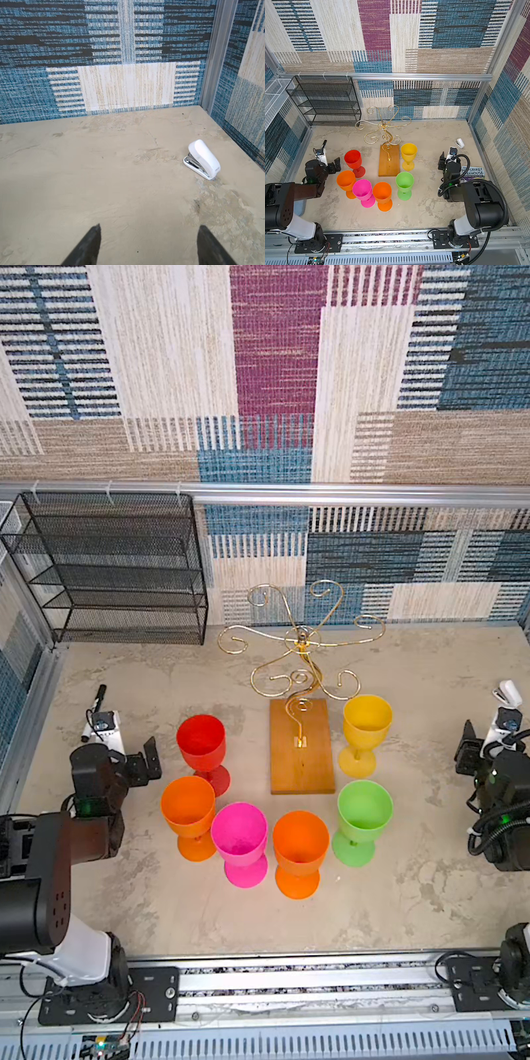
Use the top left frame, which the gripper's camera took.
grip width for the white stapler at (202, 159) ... 0.06 m
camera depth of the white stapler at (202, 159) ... 0.26 m
